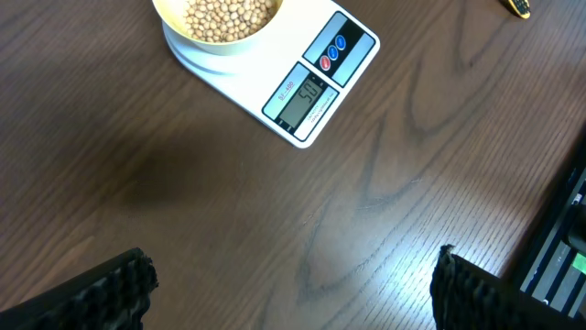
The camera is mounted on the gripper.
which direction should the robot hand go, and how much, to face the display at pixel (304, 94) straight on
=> Right 0.9 cm, up 0.1 cm
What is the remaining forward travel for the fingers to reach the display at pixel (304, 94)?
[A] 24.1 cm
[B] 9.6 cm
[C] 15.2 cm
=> A
